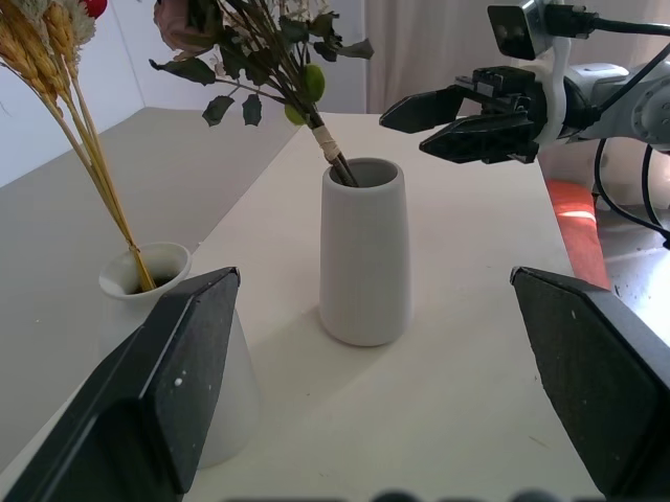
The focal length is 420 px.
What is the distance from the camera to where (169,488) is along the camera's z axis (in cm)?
6.7

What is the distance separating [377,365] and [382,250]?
0.314 feet

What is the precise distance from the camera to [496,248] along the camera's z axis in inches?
17.17

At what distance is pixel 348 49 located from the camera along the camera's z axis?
0.872 ft

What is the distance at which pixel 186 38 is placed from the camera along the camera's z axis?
255mm

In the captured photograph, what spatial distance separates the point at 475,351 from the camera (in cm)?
32.7

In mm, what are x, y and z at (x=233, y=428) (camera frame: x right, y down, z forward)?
(-65, 114, 265)

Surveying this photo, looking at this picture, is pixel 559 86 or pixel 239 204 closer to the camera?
pixel 559 86

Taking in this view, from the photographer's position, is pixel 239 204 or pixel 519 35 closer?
pixel 519 35

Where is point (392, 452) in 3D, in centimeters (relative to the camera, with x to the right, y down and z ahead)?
(3.7, 13.2, 26.8)

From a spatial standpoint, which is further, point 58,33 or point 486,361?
point 486,361

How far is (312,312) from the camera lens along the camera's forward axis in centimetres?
37.6

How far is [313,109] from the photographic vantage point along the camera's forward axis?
0.28m

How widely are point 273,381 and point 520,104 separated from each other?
0.28 meters

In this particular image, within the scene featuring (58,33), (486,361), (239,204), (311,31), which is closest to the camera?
(58,33)

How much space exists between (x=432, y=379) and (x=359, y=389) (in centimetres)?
5.6

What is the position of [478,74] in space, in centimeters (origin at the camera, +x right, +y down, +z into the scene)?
(11.4, -14.0, 32.4)

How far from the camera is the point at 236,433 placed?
0.882 feet

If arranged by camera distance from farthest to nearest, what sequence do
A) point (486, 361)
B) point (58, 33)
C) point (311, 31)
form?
point (486, 361)
point (311, 31)
point (58, 33)

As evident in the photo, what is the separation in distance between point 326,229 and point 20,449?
0.27m

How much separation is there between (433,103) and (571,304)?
11.45 inches

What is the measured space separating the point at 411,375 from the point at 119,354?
0.28 meters

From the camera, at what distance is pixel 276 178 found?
23.97 inches
